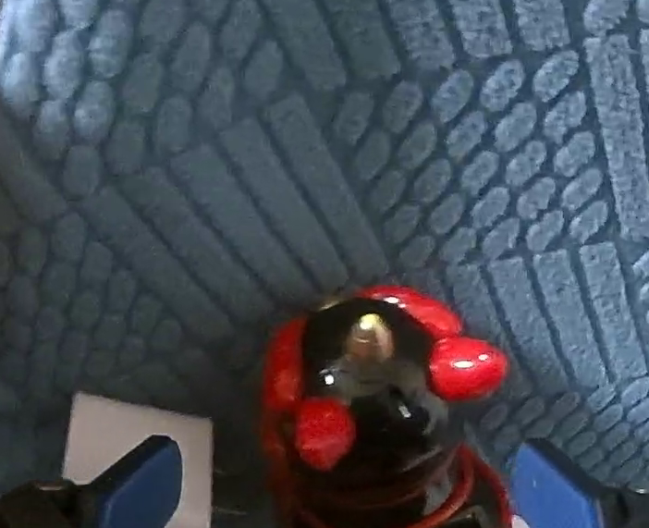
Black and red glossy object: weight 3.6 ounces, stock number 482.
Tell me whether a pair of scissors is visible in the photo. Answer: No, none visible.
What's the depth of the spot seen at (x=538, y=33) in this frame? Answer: 13cm, roughly.
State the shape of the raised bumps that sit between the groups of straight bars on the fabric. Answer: Small ovals
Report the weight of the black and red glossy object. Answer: The black and red glossy object weighs 3.6 ounces.
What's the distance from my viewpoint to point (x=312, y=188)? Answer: It's about 15cm away.
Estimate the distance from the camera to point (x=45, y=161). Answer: The depth is 14cm.
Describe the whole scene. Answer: A glossy black and red object with a gold-coloured tip stands near the bottom centre, in front of a blue-grey surface embossed with ovals and straight bars. Blue-padded gripper fingers reach in from the lower left and lower right. A flat, pale square-cornered item lies behind the left finger.
